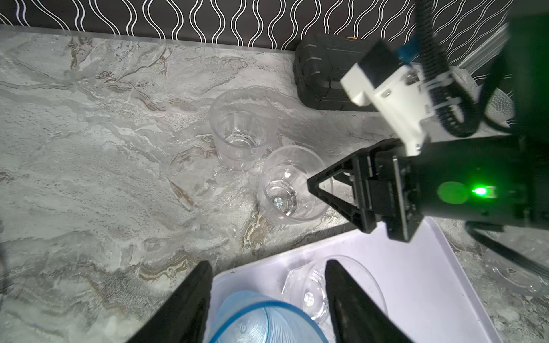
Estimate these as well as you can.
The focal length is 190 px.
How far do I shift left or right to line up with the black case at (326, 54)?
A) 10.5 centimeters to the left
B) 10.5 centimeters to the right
B
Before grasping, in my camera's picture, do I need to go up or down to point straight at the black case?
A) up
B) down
A
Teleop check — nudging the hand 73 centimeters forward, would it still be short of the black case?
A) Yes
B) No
B
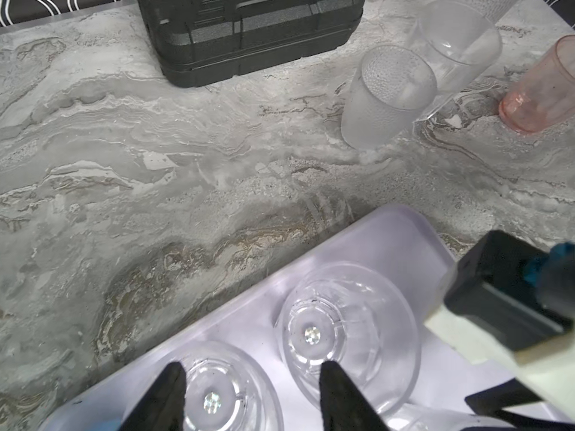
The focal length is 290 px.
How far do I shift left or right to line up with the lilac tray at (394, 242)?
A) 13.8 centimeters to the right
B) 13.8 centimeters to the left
A
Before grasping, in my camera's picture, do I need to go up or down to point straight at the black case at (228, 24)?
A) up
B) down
A
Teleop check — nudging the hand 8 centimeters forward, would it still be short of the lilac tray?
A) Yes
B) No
A
